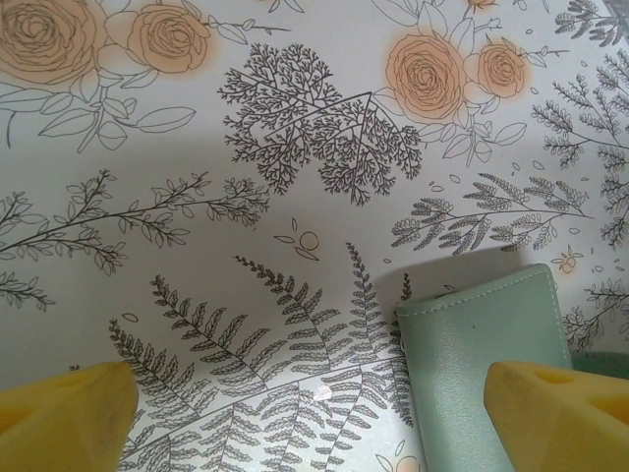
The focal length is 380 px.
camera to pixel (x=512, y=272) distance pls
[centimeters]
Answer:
17.3cm
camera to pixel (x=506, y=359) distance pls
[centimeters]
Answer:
14.8cm
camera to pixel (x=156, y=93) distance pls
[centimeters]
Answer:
13.6cm
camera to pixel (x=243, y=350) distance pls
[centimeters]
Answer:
13.8cm
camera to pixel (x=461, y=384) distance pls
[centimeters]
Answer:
14.1cm
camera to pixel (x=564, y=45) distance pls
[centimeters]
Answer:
19.2cm
